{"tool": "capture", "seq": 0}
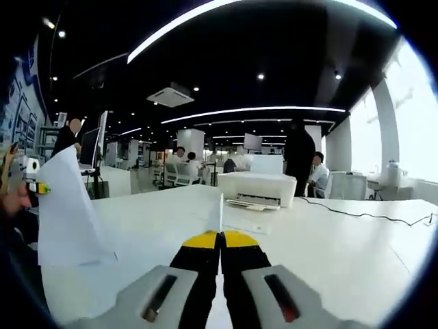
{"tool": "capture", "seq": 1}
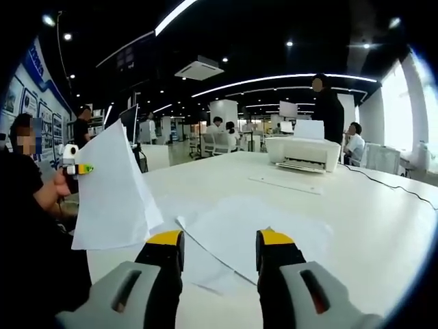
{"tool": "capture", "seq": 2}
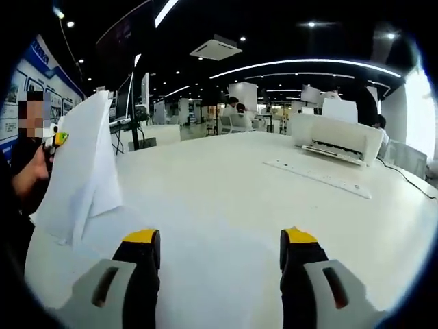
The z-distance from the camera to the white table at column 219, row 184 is 26.9 cm.
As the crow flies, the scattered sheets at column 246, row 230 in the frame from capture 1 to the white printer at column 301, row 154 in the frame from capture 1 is 60.0 cm.
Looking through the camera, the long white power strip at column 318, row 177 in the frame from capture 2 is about 27.5 cm away.
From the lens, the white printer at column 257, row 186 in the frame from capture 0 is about 73.3 cm away.
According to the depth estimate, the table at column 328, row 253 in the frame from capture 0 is 23.9 cm from the camera.
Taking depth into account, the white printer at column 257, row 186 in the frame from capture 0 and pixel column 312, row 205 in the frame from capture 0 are 35.5 cm apart.
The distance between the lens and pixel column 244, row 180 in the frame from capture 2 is 28.3 cm.
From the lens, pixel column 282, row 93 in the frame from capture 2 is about 497.9 cm away.
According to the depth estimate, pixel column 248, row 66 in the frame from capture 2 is 373.7 cm from the camera.
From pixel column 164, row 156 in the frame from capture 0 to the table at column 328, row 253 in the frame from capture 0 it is 525.3 cm.
